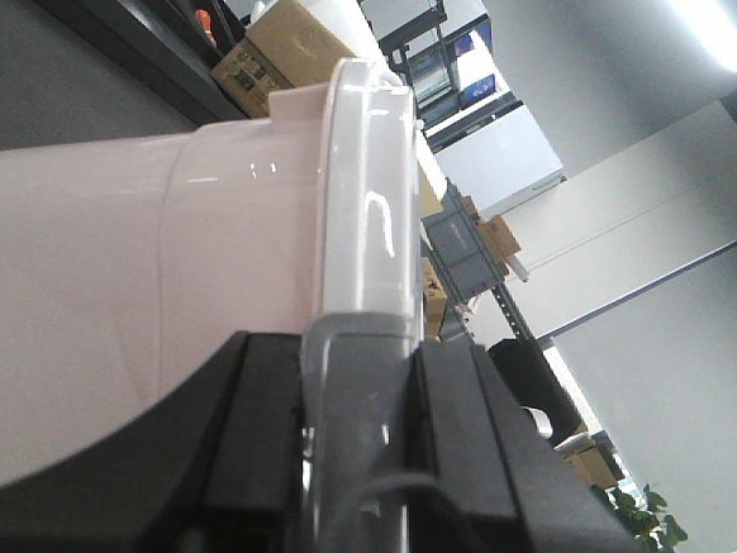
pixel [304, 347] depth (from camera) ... 10.4cm.
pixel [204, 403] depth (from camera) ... 8.7cm.
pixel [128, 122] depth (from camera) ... 83.8cm.
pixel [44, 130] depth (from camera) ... 63.0cm.
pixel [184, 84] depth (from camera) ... 96.9cm.
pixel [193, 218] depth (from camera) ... 15.4cm.
